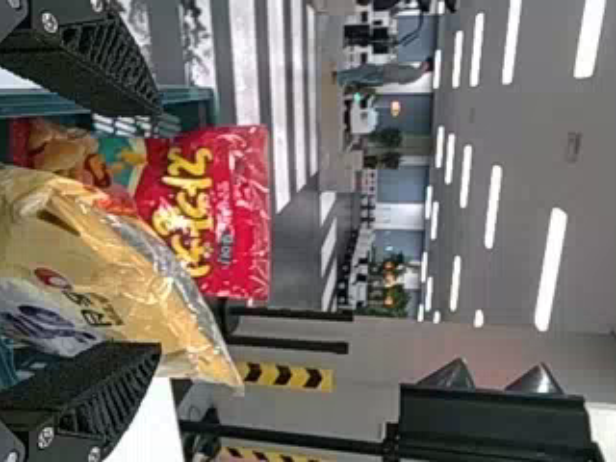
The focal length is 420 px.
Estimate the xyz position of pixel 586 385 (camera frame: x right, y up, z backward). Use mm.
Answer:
(1602, -894, -2362)

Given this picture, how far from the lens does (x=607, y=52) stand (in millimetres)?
3076

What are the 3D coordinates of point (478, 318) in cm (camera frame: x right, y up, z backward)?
(277.4, -142.8, -674.1)

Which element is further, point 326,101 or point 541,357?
point 326,101

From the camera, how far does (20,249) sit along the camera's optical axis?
17.7 centimetres

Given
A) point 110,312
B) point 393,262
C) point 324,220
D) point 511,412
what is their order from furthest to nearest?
point 393,262
point 324,220
point 511,412
point 110,312

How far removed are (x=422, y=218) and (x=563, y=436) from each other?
508.01 inches

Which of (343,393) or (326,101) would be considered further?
(326,101)

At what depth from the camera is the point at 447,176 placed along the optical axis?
1061.9 cm

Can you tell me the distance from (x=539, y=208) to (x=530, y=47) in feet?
6.554

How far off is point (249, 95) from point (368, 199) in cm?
1135.2

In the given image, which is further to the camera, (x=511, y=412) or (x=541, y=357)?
(x=541, y=357)

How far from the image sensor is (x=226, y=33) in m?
2.734

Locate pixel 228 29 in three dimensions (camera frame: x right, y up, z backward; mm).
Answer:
(-532, 1347, -2780)

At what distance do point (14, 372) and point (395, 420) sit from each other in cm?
263.7

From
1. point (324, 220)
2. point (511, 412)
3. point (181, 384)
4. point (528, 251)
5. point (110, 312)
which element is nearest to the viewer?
point (110, 312)

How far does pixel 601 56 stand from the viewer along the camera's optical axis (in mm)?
3157

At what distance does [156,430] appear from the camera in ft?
2.100

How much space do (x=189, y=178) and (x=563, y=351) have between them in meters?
3.045

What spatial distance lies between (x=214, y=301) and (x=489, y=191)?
504.5 centimetres

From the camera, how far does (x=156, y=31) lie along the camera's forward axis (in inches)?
76.60

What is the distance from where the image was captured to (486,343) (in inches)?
111.93

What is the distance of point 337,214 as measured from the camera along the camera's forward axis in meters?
9.395
